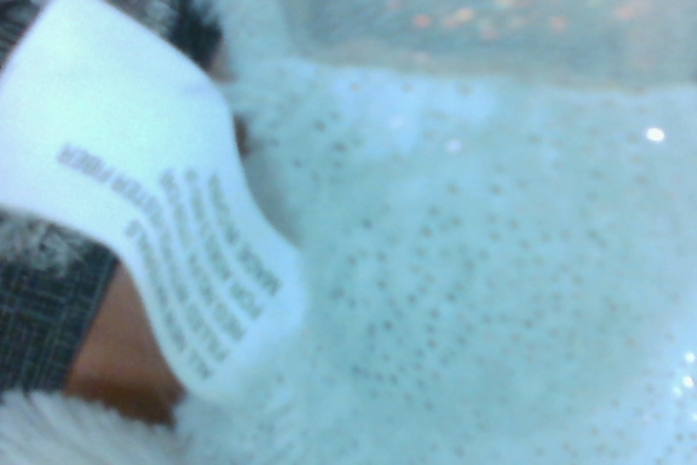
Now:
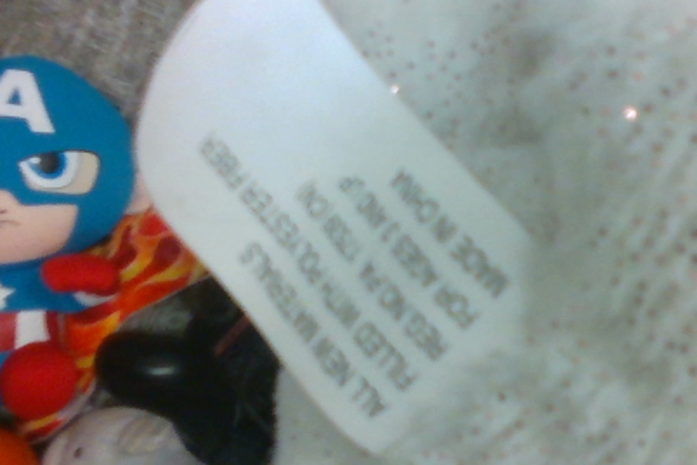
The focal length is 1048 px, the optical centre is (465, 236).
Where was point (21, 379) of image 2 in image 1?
out of view
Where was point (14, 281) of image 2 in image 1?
out of view
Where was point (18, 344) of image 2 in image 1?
out of view
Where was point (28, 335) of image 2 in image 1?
out of view
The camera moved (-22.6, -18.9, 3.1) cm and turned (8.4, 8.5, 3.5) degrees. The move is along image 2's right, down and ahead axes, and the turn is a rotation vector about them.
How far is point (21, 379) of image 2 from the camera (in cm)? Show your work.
In image 1: out of view, so can't triangulate
Estimated depth ~ 40.1 cm
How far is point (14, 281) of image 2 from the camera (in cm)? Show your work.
In image 1: out of view, so can't triangulate
Estimated depth ~ 40.2 cm
